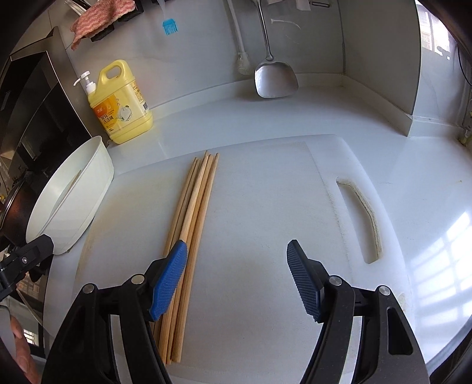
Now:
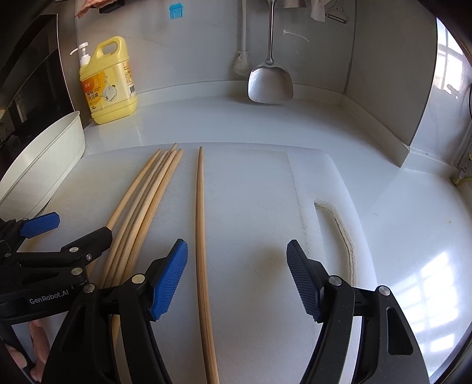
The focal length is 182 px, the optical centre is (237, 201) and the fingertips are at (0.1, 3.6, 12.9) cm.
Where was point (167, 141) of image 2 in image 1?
[195, 150]
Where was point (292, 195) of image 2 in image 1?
[317, 178]
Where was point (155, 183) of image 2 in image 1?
[198, 189]
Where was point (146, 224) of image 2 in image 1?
[199, 228]
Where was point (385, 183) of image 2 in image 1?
[395, 154]
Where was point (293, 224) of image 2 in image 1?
[321, 201]
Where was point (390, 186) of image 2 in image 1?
[400, 156]
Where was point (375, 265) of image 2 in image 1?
[397, 233]
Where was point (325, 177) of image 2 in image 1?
[341, 158]
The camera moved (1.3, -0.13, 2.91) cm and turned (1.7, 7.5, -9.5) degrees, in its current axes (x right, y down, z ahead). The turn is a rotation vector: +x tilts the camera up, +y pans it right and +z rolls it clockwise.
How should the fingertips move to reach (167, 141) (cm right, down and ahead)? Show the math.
In image 1: (195, 150)
Lens distortion: too large to triangulate
Depth by eye ≈ 24.0 cm
Right of the camera ≈ -10.1 cm
Down from the camera ≈ -8.7 cm
From the fingertips = (right, down, depth) - fingertips = (-10.1, -8.7, 24.0) - (0.1, 3.6, 12.9) = (-10.2, -12.3, 11.1) cm
Would closing now pinch that exact spot? no
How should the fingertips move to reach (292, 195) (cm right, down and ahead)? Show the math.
In image 1: (317, 178)
Lens distortion: small
Without the rotation = (317, 178) rotated by (-1.7, -7.5, 9.5) degrees = (292, 195)
Shift in x = 292 - 292 = 0 px, too small to triangulate
Depth by eye ≈ 15.9 cm
Right of the camera ≈ 5.0 cm
Down from the camera ≈ -0.6 cm
From the fingertips = (right, down, depth) - fingertips = (5.0, -0.6, 15.9) - (0.1, 3.6, 12.9) = (4.9, -4.2, 3.0) cm
Would closing now pinch that exact spot? no
